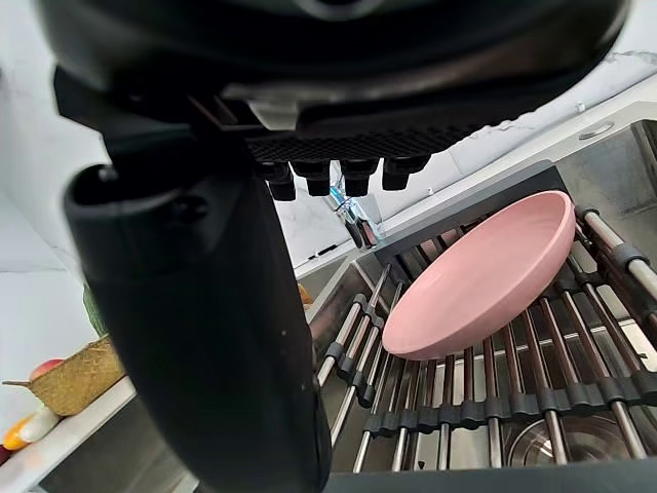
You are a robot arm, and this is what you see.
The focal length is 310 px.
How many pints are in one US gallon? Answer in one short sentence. There are eight pints in one US gallon.
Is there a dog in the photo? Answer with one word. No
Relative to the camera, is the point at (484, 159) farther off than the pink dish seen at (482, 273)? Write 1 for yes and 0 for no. 1
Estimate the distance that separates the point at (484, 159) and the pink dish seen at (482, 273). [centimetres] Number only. 26.0
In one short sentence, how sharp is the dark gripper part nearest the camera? It looks blurry because it is very close to the lens.
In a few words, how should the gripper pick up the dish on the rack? Grip its rim gently
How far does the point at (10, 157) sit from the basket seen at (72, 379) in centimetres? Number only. 74.5
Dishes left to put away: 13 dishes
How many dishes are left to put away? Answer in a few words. 13 dishes
